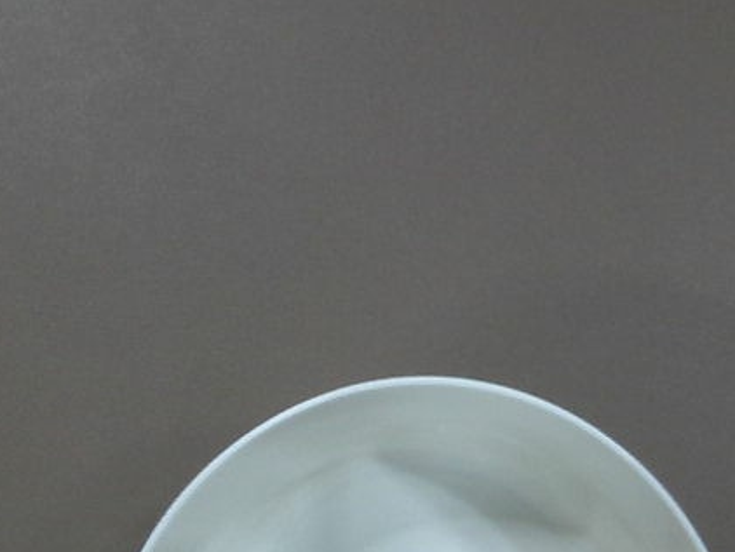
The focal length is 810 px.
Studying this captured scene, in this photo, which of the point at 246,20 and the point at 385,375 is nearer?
the point at 385,375

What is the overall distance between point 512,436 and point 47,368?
117mm

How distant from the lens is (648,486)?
15.7 cm

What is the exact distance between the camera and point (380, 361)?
0.677 ft

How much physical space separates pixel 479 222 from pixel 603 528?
0.275 ft

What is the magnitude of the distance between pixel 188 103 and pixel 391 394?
0.353 ft

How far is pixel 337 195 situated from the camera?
21.7cm

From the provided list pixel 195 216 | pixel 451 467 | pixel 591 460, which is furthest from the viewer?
pixel 195 216

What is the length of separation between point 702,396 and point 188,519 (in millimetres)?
129

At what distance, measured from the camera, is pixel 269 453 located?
163 millimetres

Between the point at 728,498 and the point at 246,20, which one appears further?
the point at 246,20

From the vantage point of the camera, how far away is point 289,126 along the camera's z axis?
0.222 m

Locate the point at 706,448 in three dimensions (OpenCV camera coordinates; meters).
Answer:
(0.086, 0.044, 0.198)

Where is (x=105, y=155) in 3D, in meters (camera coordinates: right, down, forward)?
(-0.068, -0.031, 0.221)

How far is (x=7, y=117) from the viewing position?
0.225 metres

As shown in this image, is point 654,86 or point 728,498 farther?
point 654,86

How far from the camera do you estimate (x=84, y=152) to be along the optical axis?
22.2 cm

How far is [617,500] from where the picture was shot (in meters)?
0.169

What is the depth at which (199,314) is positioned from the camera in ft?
0.691

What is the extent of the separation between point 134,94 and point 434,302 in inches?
3.84

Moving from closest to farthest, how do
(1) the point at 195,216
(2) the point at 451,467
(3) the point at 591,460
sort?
(3) the point at 591,460 → (2) the point at 451,467 → (1) the point at 195,216

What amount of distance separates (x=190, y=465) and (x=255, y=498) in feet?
0.104

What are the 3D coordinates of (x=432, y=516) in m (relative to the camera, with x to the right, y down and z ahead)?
(0.016, 0.059, 0.195)
